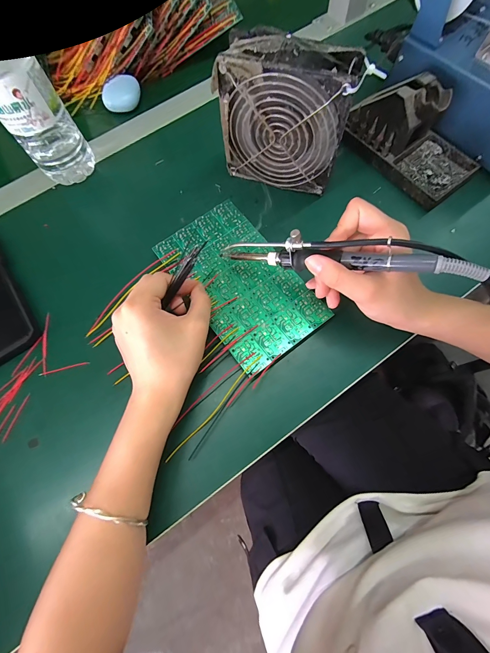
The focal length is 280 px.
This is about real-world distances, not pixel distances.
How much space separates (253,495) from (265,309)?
29.1 centimetres

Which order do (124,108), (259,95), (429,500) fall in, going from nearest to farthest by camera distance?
1. (259,95)
2. (429,500)
3. (124,108)

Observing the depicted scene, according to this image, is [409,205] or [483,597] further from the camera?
[409,205]

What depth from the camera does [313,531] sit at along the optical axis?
348 mm

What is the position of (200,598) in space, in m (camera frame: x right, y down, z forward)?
(-0.130, 0.804, 0.840)

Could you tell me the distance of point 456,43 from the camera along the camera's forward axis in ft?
1.00

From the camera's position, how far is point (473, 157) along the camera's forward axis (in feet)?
1.08

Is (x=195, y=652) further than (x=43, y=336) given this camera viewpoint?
Yes

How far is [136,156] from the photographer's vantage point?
35.9 centimetres

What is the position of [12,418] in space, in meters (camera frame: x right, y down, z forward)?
(-0.220, 0.087, 0.269)

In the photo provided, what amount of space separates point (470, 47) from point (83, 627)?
60.6 centimetres

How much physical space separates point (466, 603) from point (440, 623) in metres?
0.02

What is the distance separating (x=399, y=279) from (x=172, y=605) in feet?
3.64

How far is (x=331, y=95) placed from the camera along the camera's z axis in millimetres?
237

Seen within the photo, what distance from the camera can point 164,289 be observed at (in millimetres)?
240

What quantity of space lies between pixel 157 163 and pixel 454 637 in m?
0.50

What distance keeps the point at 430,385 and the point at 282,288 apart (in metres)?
0.73

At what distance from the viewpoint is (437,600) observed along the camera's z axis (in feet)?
0.66

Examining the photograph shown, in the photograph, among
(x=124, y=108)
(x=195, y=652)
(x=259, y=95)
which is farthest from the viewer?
(x=195, y=652)

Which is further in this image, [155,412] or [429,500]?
[429,500]

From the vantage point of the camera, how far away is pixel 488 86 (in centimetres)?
28.3

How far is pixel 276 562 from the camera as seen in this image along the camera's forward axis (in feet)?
1.15

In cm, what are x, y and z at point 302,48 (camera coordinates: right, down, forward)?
(4.7, -23.0, 23.5)
